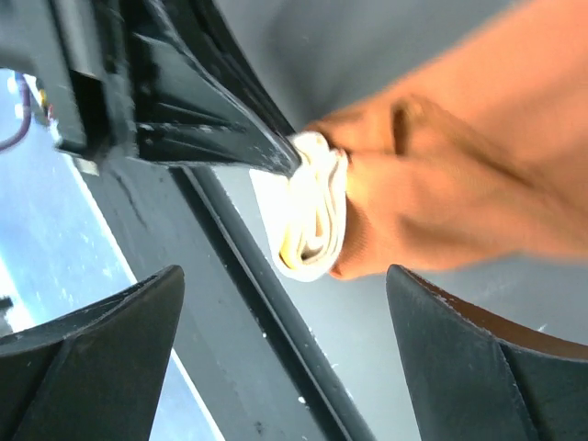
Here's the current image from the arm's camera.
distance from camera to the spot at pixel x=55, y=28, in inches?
Depth: 4.3 in.

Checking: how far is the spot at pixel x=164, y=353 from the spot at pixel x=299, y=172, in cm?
I get 10.5 cm.

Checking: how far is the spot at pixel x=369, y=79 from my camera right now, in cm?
Somewhere near 17.5 cm.

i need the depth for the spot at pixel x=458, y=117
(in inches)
I'd say 5.6 in.

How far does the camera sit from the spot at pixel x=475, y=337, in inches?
Maybe 3.1 in.

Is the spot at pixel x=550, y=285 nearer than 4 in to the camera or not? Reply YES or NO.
NO

